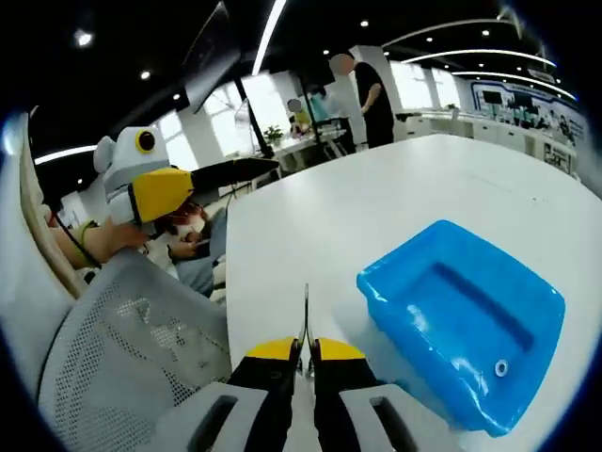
Quick one: how much further out is the spot at (274,122) than the spot at (330,325)?
1: 1482 mm 2: 3283 mm 3: 2206 mm 4: 996 mm
Answer: 2
What is the distance between the camera and the spot at (312,386)?
1: 42 mm 2: 24 mm 3: 131 mm 4: 75 mm
Answer: 3
Distance from camera: which is greater, the spot at (392,174) or the spot at (455,199)?
1: the spot at (392,174) 2: the spot at (455,199)
Answer: 1
depth check: the spot at (394,198) vs the spot at (254,282), which is farther
1: the spot at (394,198) 2: the spot at (254,282)
Answer: 1
